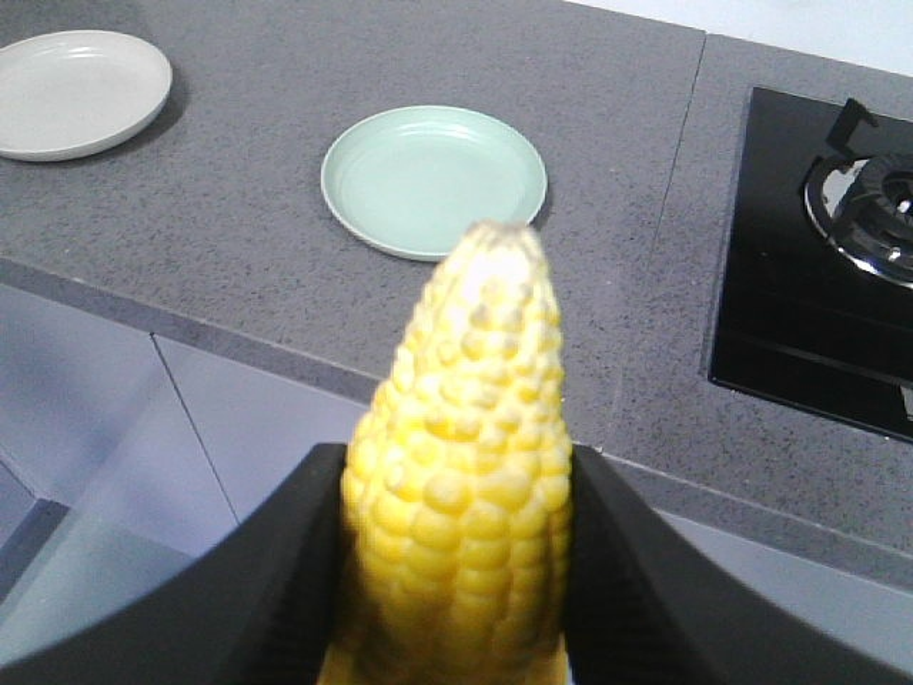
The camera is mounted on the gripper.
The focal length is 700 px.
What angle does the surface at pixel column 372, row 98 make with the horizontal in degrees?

0 deg

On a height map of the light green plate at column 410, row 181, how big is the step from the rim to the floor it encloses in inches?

0.8 in

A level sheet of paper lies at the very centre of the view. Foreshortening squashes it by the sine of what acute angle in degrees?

53 deg

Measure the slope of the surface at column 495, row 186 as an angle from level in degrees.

6 deg

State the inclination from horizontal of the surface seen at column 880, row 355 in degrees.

1 deg

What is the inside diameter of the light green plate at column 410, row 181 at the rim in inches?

7.3 in

